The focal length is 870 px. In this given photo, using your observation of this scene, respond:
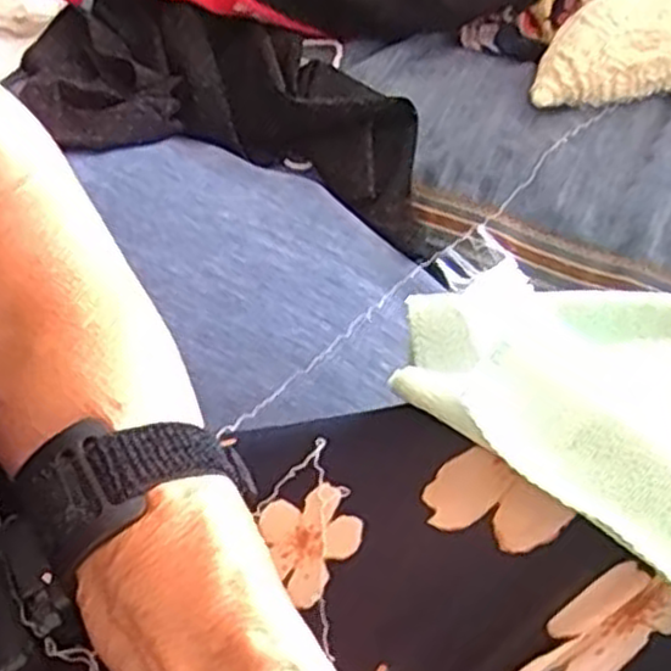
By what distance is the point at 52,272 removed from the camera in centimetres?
27.3

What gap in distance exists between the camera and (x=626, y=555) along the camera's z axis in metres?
0.263

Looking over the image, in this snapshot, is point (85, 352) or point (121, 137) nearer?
point (85, 352)

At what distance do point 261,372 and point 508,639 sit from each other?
18.3 centimetres

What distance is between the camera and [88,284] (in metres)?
0.278

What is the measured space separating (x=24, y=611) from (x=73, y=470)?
4.8 centimetres

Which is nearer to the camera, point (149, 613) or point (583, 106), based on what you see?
point (149, 613)

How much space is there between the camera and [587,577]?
0.866 ft

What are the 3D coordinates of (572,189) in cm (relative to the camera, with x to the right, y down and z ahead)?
(12.9, -7.8, 47.5)

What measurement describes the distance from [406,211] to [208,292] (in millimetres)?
118

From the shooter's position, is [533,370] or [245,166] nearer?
[533,370]

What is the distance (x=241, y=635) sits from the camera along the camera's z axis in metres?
0.206

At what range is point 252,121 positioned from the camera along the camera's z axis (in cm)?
48.8

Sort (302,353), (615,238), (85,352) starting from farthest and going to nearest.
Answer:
(615,238) > (302,353) > (85,352)

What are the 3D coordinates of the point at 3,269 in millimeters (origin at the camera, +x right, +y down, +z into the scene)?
(-104, -20, 273)

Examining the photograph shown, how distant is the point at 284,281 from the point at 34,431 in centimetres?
19.5

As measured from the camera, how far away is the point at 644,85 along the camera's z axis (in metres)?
0.505

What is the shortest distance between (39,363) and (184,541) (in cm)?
7.8

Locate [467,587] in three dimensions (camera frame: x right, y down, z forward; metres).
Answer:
(0.041, 0.079, 0.269)

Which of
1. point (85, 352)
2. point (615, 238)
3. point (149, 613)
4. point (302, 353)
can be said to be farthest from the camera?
point (615, 238)

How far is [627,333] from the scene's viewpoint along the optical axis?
0.987ft

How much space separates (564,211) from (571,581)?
254 millimetres

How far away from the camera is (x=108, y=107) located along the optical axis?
1.514 ft
